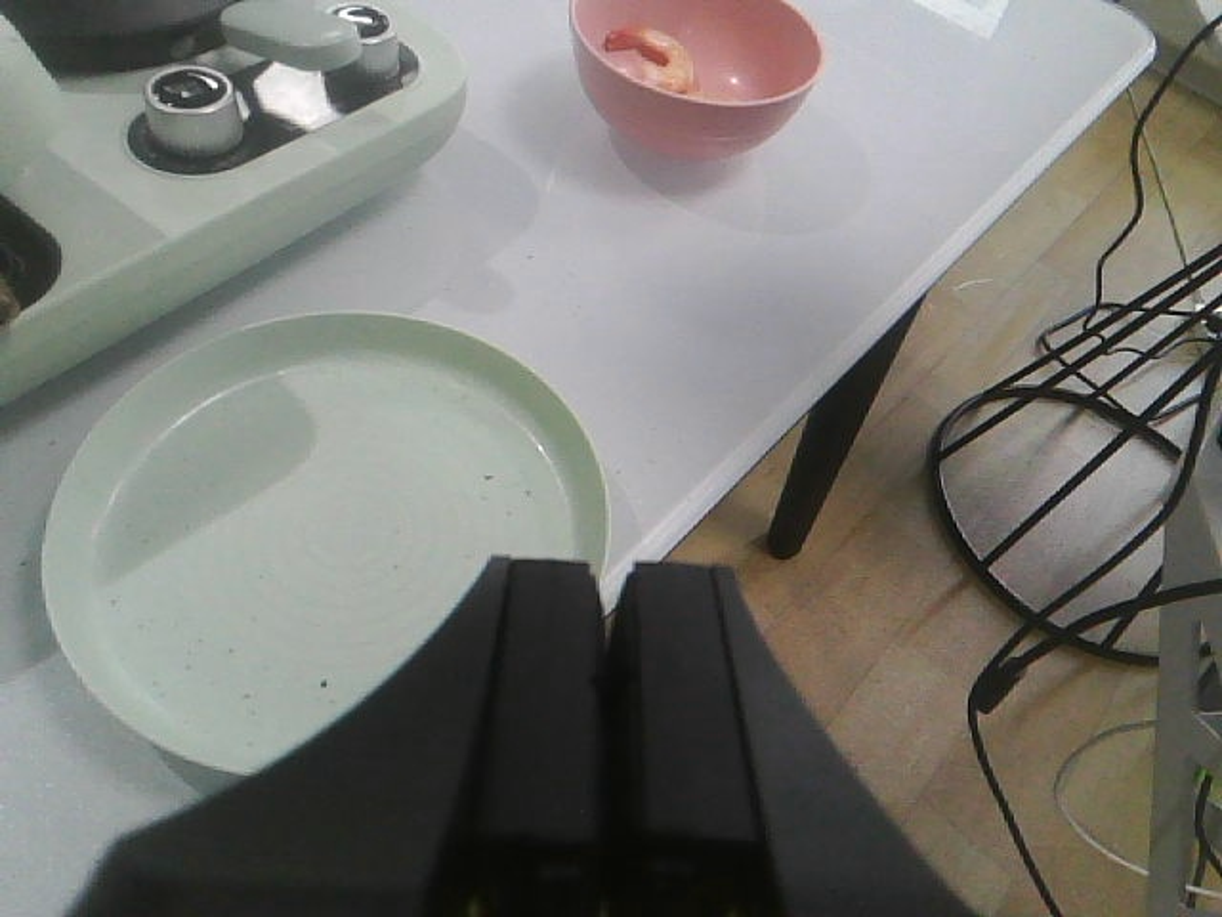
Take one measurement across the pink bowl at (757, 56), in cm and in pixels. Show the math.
True span ~ 12.3 cm
Edges: (581, 79), (814, 79)
Apparent span = 814 - 581 = 233 px
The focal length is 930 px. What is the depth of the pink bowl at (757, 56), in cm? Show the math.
Depth = focal length * true span / apparent span = 930 * 12.3 / 233 = 49.1 cm
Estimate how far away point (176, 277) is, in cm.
35.2
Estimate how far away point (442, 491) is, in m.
0.354
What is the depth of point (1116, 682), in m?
1.285
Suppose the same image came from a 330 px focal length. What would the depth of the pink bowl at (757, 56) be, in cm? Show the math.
Depth = focal length * true span / apparent span = 330 * 12.3 / 233 = 17.4 cm
